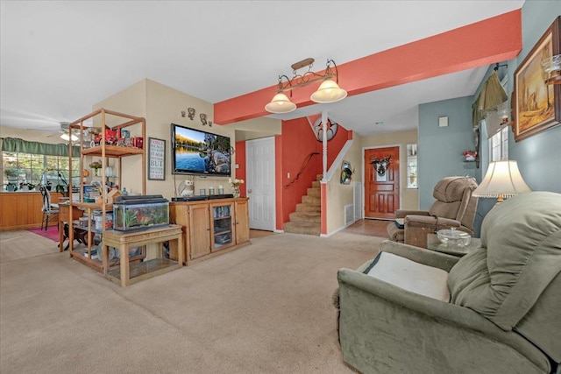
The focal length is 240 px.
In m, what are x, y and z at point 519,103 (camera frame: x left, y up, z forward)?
(-2.05, 0.71, 2.05)

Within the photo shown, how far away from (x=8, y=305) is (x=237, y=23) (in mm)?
3220

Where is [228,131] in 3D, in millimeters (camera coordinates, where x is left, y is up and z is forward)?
(978, 1036, 4484)

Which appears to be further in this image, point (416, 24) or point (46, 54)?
point (46, 54)

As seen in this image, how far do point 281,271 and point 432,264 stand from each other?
5.40 feet

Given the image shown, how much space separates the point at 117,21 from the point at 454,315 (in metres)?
3.17

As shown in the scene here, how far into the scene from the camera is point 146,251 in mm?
3229

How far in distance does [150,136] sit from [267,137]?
108 inches

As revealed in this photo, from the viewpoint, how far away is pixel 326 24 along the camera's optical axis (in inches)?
87.4

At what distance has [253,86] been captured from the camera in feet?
11.7

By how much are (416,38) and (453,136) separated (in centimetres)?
248

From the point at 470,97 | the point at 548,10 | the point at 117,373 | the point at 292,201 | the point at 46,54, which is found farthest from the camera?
the point at 292,201

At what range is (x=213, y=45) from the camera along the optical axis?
2.52 m

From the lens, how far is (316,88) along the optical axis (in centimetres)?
318

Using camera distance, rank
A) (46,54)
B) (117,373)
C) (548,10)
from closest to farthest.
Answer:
1. (117,373)
2. (548,10)
3. (46,54)

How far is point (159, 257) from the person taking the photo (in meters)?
3.34

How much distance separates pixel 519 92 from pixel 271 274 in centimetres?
291

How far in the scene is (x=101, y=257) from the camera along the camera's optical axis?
3.14 meters

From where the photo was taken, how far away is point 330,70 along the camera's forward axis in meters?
2.98

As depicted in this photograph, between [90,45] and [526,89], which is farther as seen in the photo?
[90,45]

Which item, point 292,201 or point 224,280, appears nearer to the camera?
point 224,280

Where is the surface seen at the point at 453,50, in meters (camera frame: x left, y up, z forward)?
(-1.69, 1.34, 2.34)

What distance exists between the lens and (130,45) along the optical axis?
252 cm
